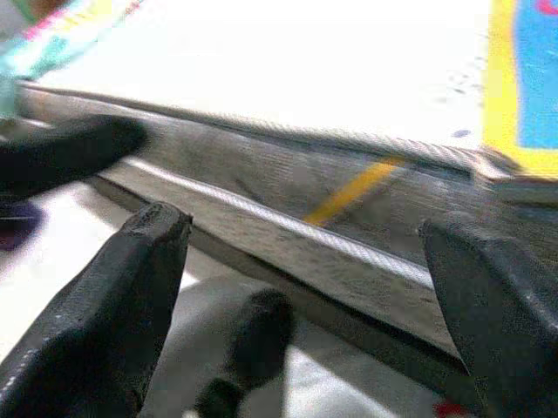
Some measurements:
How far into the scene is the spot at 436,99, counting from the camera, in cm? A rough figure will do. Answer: 18 centimeters.
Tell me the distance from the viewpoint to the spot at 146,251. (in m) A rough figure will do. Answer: 0.07 meters.
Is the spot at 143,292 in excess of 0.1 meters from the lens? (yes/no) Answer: No.
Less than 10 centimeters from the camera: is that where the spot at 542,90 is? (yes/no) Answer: No.
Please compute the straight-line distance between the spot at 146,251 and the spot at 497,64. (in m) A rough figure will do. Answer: 0.19 meters.
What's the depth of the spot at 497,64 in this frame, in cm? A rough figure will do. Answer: 18 centimeters.
